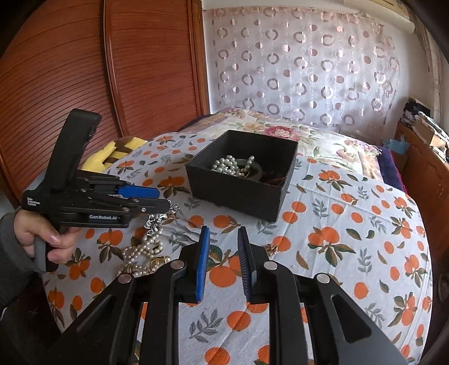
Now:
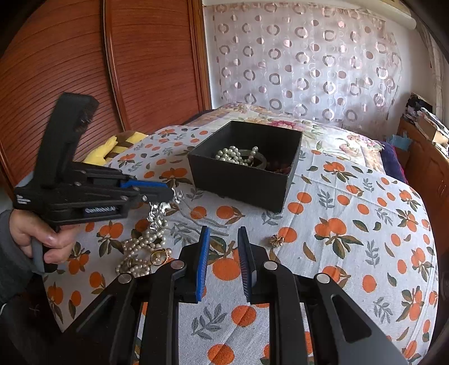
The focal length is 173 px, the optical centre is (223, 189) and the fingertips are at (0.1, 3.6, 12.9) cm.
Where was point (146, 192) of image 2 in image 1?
[145, 204]
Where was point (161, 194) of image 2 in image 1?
[159, 206]
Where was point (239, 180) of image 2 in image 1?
[235, 190]
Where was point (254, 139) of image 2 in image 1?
[251, 148]
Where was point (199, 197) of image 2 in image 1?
[196, 206]
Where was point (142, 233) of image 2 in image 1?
[141, 240]
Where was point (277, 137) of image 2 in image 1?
[273, 146]
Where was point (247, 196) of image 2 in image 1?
[242, 205]
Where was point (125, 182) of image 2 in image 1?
[122, 187]
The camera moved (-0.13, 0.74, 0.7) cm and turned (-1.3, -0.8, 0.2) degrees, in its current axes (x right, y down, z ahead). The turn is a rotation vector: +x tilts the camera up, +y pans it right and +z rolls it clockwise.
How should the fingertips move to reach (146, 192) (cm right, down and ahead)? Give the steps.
Same point in image 1: (145, 204)
Lens distortion: small
Corrected for the turn = (145, 204) rotated by (1.3, 0.8, -0.2) degrees = (148, 200)
Shift in y = 200 − 192 = 8 px, too small to triangulate
Depth ≈ 16.7 cm
Right of the camera ≈ -8.0 cm
Down from the camera ≈ 0.3 cm
Offset = (right, down, depth) − fingertips = (-8.0, 0.3, 16.7) − (0.1, 3.6, 12.9) = (-8.1, -3.3, 3.8) cm
Would the fingertips close on that exact spot? no
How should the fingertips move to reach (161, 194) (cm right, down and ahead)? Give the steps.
Same point in image 1: (159, 206)
Lens distortion: small
Corrected for the turn = (159, 206) rotated by (1.3, 0.8, -0.2) degrees = (162, 202)
Shift in y = 202 − 194 = 8 px, too small to triangulate
Depth ≈ 18.3 cm
Right of the camera ≈ -6.8 cm
Down from the camera ≈ 0.6 cm
Offset = (right, down, depth) − fingertips = (-6.8, 0.6, 18.3) − (0.1, 3.6, 12.9) = (-6.9, -3.0, 5.4) cm
Would the fingertips close on that exact spot? no
